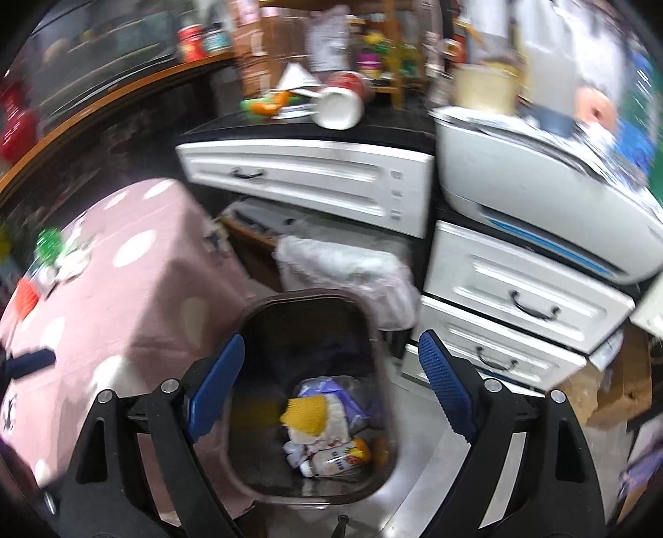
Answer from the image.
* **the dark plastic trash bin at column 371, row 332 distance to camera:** 0.329 m.
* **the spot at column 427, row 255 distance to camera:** 0.450 m.
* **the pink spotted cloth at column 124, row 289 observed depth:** 0.200 m.
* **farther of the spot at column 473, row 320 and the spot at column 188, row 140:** The spot at column 188, row 140.
